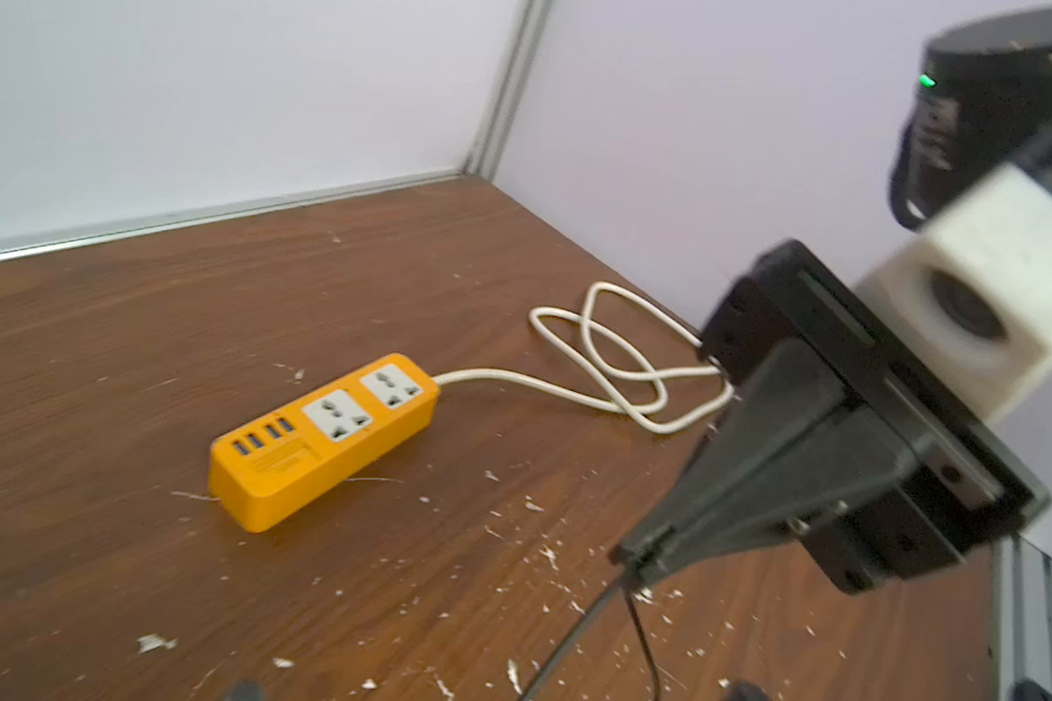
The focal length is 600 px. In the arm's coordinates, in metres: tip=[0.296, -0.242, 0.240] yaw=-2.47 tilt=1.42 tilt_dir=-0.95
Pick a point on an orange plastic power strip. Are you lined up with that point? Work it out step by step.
Orange plastic power strip: at (280, 460)
Going straight down, the gripper lands: below the image
Offset right in the image ≈ -0.069 m
Offset up in the image ≈ 0.203 m
Image right, in the arm's axes = (cos(yaw), sin(yaw)) = (cos(-2.47), sin(-2.47)) = (-0.783, -0.622)
Image up, in the arm's axes = (-sin(yaw), cos(yaw)) = (0.622, -0.783)
Move = offset right × image right + offset up × image up = -0.069 × (-0.783, -0.622) + 0.203 × (0.622, -0.783) = (0.180, -0.116) m
New position = tip + move = (0.296, -0.242) + (0.180, -0.116) = (0.476, -0.358) m
Length of the move = √(0.180² + (-0.116)²) = 0.214 m
Lined up (within 0.02 m)? 0.214 ≥ 0.02, so no
